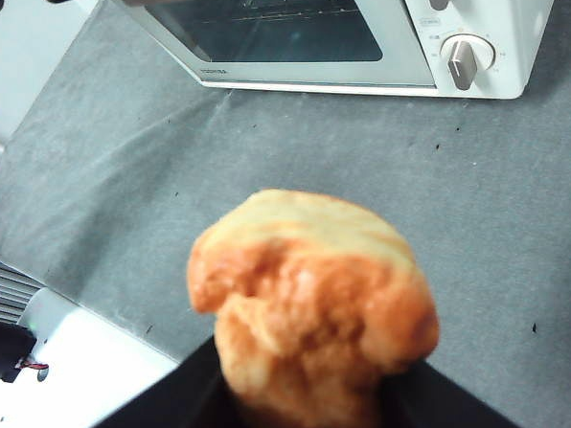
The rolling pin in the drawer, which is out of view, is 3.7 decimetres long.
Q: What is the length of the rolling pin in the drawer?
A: The rolling pin in the drawer is 3.7 decimetres long.
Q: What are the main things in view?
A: Toaster oven, bread-like item, grey surface
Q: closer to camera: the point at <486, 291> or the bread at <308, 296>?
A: bread at <308, 296>
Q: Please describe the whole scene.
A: A golden-brown, bread-like item is close to the camera above a grey surface. Behind it, at the top, is a white toaster oven with a dark glass door and a control knob. Part of a white surface and a small dark object show at the lower left.
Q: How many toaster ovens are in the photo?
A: There is one toaster oven in the photo.
